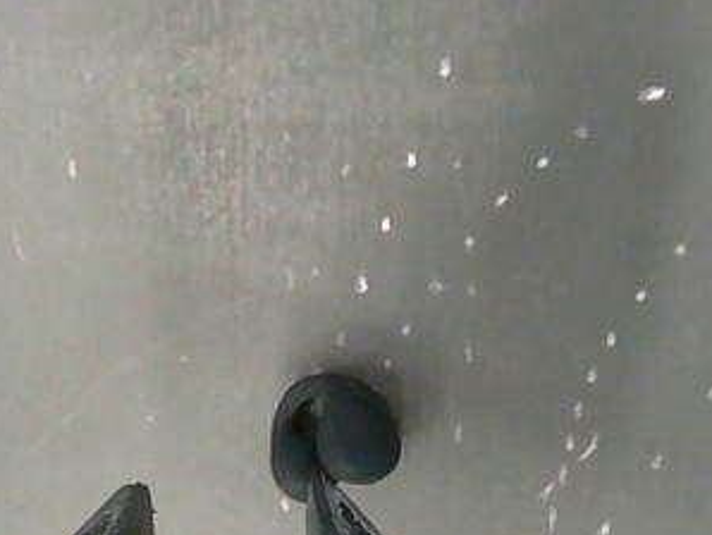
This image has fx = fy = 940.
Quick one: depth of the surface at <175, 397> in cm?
19.0
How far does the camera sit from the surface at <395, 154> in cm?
16.0
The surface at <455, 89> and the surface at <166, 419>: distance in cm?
9.0
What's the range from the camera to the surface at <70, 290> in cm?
19.4
